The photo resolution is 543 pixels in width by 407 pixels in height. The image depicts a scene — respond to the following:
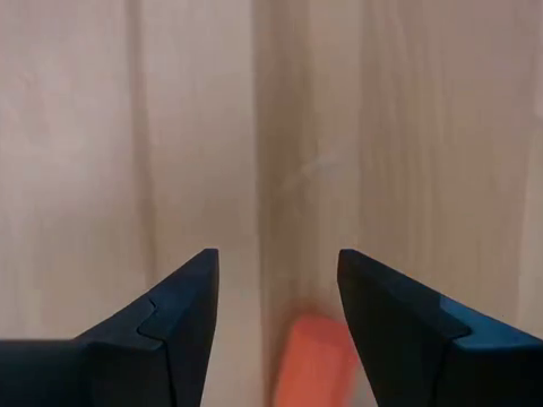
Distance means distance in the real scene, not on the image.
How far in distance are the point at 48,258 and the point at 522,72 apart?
0.223m

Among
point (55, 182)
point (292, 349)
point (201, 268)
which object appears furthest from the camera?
point (292, 349)

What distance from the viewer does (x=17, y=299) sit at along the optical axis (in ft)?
0.419

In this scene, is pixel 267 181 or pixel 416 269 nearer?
pixel 267 181

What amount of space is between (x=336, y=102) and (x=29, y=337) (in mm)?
152

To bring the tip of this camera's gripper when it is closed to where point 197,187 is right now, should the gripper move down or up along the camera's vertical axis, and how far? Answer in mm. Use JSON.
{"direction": "up", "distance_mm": 27}

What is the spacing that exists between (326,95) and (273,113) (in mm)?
24

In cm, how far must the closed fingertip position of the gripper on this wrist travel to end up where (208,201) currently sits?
4.8

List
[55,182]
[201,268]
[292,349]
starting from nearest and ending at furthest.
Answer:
[201,268]
[55,182]
[292,349]

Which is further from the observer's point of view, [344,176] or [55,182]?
[344,176]

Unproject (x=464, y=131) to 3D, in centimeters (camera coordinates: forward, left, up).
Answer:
(17.6, -8.9, 3.3)

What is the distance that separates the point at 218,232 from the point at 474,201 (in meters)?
0.125

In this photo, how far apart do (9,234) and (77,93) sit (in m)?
0.056

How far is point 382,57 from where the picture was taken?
15.9 cm

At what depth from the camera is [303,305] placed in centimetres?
16.4

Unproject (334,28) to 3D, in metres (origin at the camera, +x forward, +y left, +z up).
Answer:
(0.150, -0.025, 0.071)

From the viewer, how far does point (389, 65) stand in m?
0.160

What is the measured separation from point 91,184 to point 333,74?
4.13 inches

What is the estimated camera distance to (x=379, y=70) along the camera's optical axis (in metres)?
0.159

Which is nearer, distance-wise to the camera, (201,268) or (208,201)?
(201,268)

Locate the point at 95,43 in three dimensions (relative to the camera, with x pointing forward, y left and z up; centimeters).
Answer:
(12.4, 6.2, 5.6)

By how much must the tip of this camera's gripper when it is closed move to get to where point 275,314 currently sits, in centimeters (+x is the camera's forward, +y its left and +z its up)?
(5.1, 0.0, -2.9)

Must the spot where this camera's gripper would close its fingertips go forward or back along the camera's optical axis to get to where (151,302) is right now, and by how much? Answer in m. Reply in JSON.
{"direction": "back", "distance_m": 0.040}

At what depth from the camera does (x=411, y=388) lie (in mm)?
70

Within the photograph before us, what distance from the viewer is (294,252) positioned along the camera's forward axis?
0.522 feet

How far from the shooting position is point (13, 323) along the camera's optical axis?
12.8 cm

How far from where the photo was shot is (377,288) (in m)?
0.081
